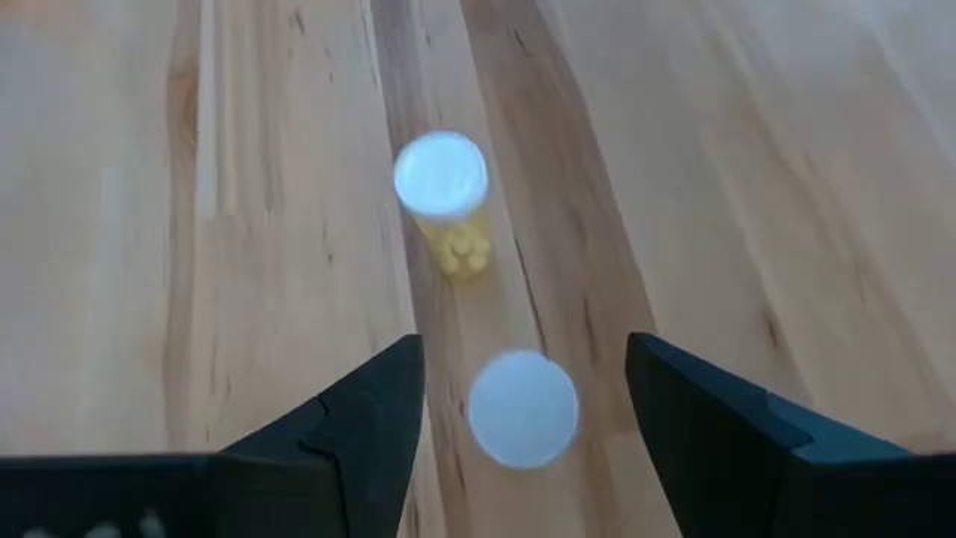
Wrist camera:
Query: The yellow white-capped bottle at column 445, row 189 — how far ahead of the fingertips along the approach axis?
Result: 37 mm
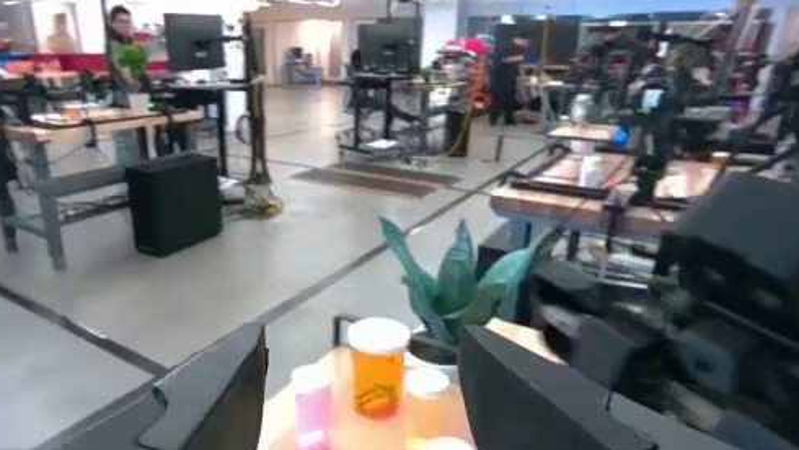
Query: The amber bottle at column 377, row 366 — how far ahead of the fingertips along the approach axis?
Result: 254 mm
